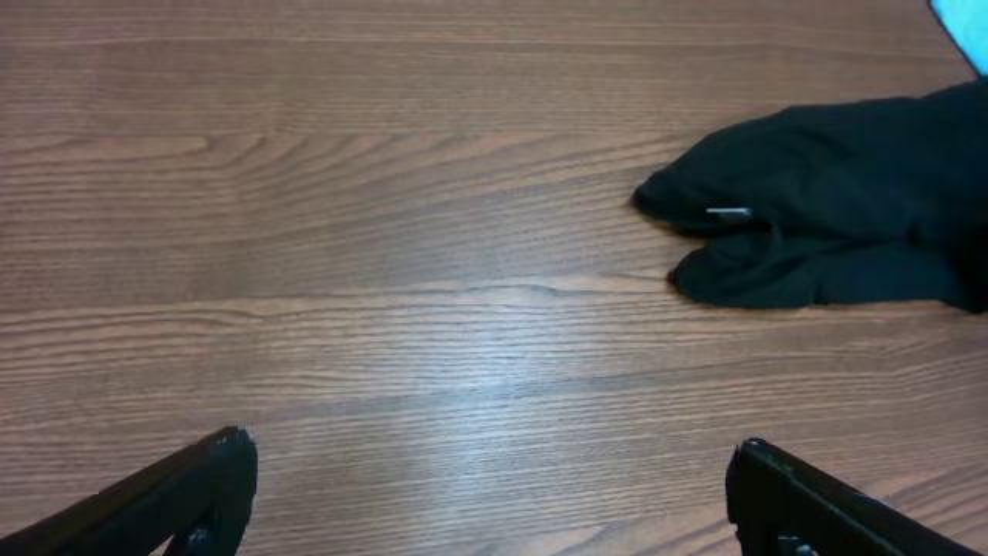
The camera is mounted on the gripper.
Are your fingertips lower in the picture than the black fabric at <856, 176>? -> yes
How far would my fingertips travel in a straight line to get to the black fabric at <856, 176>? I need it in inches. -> 16.3 inches
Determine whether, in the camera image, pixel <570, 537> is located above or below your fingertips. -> below
